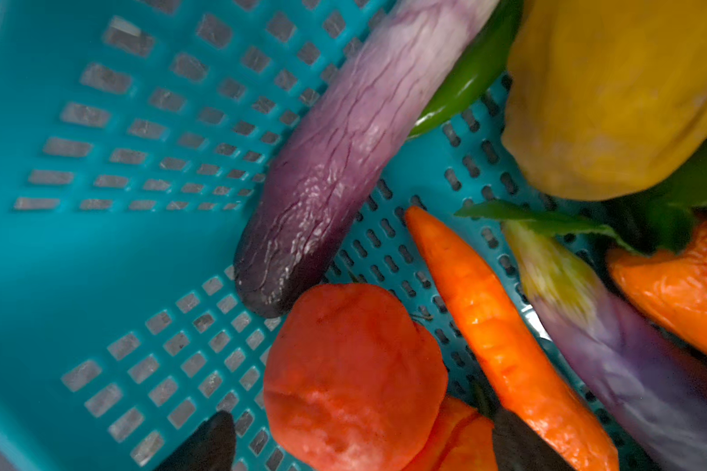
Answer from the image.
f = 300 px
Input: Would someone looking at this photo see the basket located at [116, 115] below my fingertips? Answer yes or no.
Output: no
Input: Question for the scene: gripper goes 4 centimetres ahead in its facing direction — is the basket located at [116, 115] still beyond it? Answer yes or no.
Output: no
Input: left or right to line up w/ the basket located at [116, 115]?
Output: left
